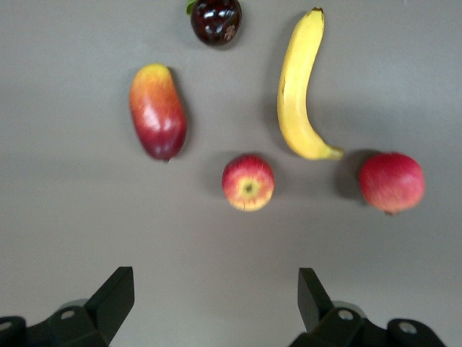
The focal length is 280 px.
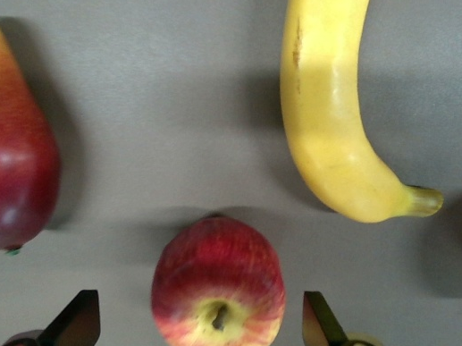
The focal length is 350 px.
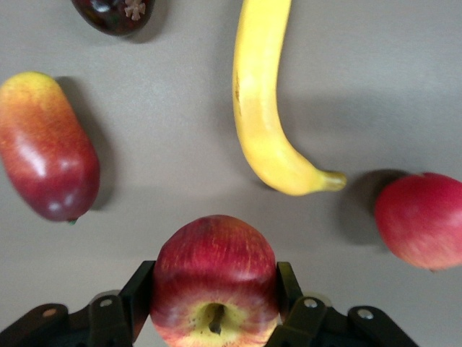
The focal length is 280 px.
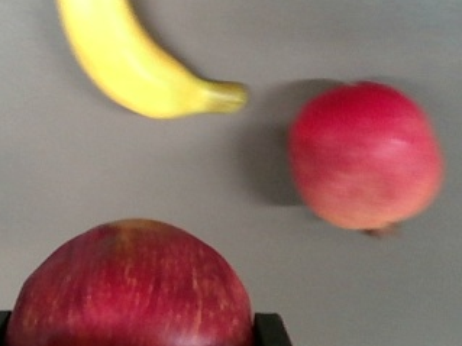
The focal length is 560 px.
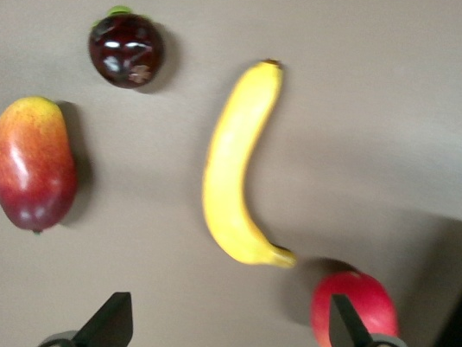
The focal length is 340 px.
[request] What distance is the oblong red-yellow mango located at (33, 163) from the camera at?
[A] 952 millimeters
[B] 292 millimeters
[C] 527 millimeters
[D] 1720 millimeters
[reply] B
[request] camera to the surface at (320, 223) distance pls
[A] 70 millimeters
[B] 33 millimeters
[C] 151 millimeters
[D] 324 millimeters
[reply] D
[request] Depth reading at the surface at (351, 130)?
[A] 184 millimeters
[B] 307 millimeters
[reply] B
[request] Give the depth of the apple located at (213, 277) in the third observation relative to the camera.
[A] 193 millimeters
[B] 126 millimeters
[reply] B
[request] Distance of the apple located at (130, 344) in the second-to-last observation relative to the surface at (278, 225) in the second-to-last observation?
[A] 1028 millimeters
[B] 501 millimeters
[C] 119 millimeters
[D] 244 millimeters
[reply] D
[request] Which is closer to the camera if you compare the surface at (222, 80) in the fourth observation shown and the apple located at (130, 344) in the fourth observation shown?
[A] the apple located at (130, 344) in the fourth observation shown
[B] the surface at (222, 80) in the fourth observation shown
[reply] A
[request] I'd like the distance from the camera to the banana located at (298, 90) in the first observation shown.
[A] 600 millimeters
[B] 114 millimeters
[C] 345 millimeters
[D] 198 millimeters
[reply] C
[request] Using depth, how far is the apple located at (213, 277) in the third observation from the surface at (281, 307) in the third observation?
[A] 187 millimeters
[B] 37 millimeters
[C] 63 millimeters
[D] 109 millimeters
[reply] B
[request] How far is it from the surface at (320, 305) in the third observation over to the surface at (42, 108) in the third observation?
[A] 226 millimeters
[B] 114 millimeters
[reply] A
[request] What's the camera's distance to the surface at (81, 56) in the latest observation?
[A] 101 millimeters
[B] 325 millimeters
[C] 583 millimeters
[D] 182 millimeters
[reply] B
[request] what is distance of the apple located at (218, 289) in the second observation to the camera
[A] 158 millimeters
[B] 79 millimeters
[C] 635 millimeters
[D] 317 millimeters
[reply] A
